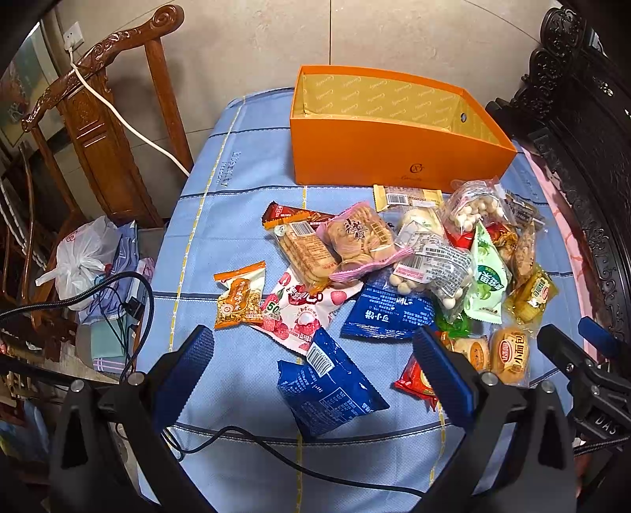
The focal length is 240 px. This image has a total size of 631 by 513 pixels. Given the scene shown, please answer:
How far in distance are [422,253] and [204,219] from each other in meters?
0.282

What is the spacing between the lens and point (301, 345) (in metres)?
0.225

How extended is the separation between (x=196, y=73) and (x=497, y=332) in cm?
74.2

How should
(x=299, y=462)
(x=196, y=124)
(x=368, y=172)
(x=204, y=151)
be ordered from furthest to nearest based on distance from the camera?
(x=196, y=124)
(x=204, y=151)
(x=368, y=172)
(x=299, y=462)

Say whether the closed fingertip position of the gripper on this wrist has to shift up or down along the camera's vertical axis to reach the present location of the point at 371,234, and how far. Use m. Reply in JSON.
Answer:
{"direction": "up", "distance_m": 0.060}

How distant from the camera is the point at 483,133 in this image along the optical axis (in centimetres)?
30.3

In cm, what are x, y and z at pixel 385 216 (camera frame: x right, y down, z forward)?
(9.8, -5.7, 30.8)

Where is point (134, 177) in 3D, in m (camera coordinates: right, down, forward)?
(-0.435, -0.202, 0.452)

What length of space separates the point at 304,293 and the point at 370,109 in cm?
39.1

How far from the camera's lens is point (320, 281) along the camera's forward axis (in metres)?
0.240

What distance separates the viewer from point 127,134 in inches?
19.89

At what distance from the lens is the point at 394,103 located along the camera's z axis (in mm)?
388

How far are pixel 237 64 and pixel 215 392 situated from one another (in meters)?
0.608

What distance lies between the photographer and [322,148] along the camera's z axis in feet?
0.905

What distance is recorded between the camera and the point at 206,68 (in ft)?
1.275

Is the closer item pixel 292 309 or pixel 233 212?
pixel 292 309

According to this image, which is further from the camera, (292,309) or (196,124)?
(196,124)

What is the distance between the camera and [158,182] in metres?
0.711

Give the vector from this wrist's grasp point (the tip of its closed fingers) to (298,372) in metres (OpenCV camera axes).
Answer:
(-0.011, 0.057, 0.053)

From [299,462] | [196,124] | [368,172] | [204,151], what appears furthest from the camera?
[196,124]

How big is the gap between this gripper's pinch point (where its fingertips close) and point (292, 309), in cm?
11.8

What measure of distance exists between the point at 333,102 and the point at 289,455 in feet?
1.818

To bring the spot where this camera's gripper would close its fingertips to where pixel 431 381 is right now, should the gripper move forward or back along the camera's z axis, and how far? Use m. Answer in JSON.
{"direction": "back", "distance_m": 0.049}

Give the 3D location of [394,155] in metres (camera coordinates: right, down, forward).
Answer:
(0.105, -0.133, 0.276)

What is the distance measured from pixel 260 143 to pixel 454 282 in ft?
1.219

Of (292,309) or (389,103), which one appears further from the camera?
(389,103)

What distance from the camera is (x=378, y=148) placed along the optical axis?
10.58 inches
